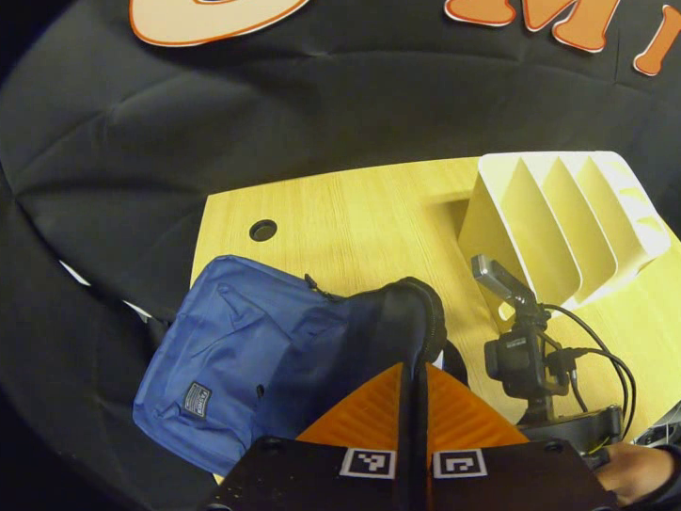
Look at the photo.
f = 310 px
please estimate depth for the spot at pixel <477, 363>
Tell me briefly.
Maybe 401 millimeters.
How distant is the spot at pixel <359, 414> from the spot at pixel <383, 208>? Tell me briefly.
It's about 537 millimeters.
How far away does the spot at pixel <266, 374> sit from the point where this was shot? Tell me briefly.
336 millimeters from the camera.
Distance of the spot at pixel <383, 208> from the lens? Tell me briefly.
The camera is 597 millimeters from the spot at pixel <383, 208>.
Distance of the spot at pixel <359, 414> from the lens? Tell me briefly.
Around 97 millimeters.
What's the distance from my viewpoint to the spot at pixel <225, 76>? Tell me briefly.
About 360 millimeters.
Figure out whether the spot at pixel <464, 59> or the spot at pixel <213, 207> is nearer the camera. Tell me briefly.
Looks like the spot at pixel <464, 59>.
